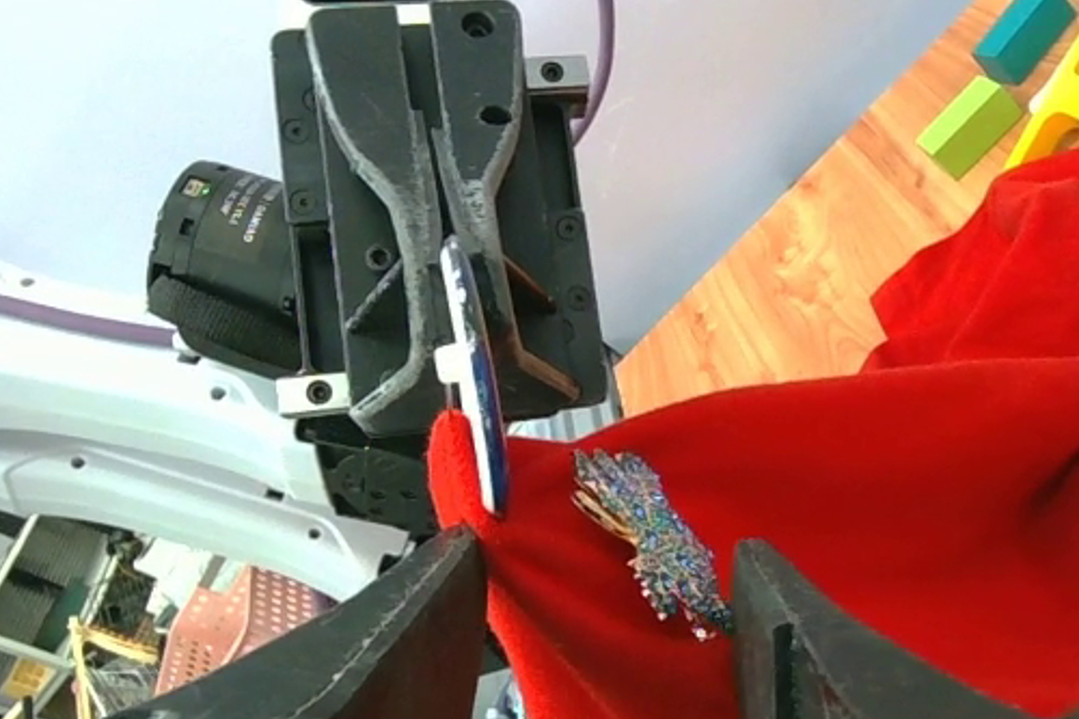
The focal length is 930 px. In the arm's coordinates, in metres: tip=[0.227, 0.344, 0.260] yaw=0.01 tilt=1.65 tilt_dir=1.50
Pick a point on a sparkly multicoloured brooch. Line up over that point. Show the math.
Sparkly multicoloured brooch: at (652, 534)
Where the gripper would land: (653, 576)
Gap right in the image ~ -0.001 m
Gap up in the image ~ 0.010 m
Image right, in the arm's axes = (cos(yaw), sin(yaw)) = (cos(0.01), sin(0.01)) = (1.000, 0.010)
Image up, in the arm's axes = (-sin(yaw), cos(yaw)) = (-0.010, 1.000)
Move = gap right * image right + gap up * image up = -0.001 * (1.000, 0.010) + 0.010 * (-0.010, 1.000) = (-0.001, 0.010) m
Target = tip + move = (0.227, 0.344) + (-0.001, 0.010) = (0.226, 0.354) m
Distance to move = sqrt((-0.001)**2 + 0.010**2) = 0.010 m
Lined up before moving (within 0.02 m)? 0.010 < 0.02, so yes
